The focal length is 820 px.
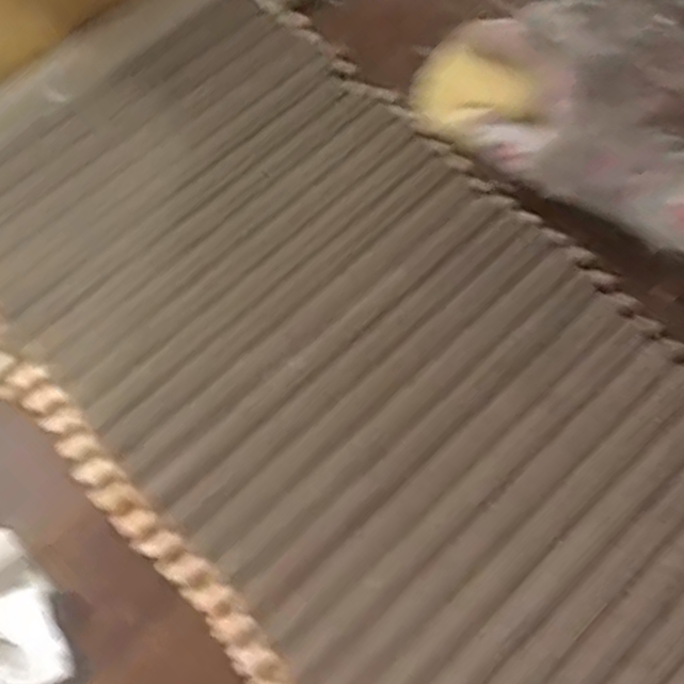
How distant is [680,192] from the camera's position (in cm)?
44.4

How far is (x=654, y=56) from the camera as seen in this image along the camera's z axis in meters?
0.66

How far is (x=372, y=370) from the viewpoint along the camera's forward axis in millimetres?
494

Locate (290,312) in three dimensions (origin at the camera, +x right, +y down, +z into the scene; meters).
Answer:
(-0.036, -0.021, 0.506)

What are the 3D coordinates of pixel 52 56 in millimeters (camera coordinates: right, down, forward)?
(-215, -213, 561)

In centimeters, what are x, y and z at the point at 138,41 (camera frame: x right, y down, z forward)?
(-14.7, -21.6, 55.0)

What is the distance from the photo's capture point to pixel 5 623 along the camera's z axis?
43.1 cm

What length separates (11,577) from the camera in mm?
450

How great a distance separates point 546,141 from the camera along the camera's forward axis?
0.46m

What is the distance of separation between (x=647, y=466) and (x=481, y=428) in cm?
9.3

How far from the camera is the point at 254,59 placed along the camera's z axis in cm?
52.3

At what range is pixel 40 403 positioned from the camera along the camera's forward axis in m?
0.46

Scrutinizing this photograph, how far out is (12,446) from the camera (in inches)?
19.54
